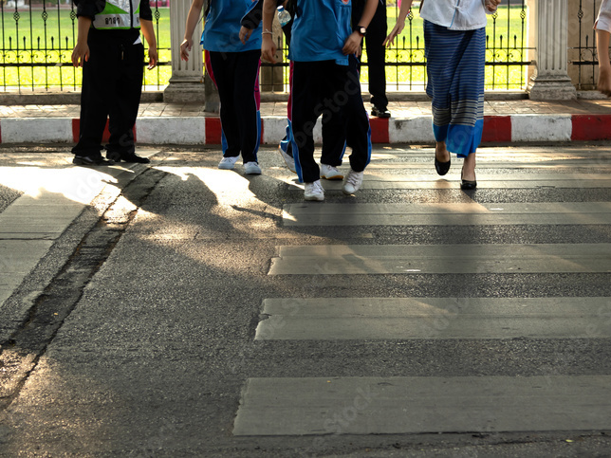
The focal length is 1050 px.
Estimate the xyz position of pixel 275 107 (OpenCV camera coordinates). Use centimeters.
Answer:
(-34, -138, 1195)

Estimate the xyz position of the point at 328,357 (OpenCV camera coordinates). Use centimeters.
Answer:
(8, 45, 367)

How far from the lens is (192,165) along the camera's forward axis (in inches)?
329

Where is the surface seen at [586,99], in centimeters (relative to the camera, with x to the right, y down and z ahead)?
(344, -159, 1265)

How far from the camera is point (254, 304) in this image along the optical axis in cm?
433

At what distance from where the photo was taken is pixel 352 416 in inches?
123

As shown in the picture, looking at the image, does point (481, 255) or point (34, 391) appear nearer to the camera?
point (34, 391)

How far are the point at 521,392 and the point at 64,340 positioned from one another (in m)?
1.68

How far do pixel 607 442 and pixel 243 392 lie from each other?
1139mm

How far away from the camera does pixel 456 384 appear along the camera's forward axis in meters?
3.37

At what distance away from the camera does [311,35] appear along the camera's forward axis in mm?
6412

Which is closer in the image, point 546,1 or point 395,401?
point 395,401

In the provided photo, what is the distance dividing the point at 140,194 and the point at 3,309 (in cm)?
271

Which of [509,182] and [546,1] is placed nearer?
[509,182]

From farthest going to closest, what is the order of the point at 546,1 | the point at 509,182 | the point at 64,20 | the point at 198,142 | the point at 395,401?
the point at 64,20 → the point at 546,1 → the point at 198,142 → the point at 509,182 → the point at 395,401

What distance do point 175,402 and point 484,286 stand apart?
5.88 feet

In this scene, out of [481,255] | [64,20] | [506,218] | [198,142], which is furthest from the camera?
[64,20]

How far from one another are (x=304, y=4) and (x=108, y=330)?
10.0 ft

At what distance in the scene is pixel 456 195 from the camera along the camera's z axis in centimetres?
682

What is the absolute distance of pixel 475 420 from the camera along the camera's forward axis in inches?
121

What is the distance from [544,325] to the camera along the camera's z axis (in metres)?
3.98

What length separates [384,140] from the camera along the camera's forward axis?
10401 mm

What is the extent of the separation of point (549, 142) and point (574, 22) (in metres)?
3.89
